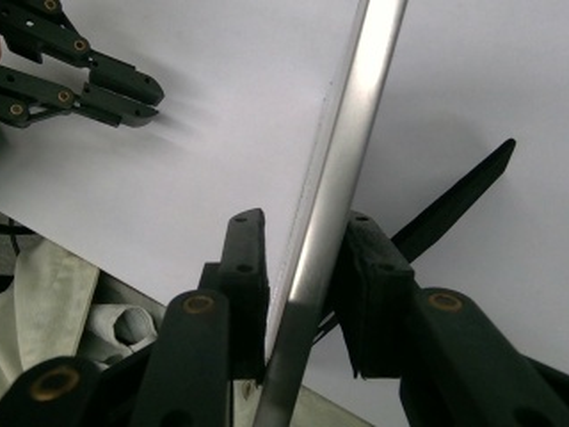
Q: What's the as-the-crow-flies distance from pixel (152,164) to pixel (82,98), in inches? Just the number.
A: 2.5
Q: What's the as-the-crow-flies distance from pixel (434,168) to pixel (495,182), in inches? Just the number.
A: 1.2
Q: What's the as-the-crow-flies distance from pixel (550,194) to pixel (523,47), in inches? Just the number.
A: 3.0
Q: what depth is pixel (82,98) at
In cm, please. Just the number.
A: 20.0
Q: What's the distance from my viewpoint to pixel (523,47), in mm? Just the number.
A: 202
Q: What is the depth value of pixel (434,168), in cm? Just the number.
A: 21.2
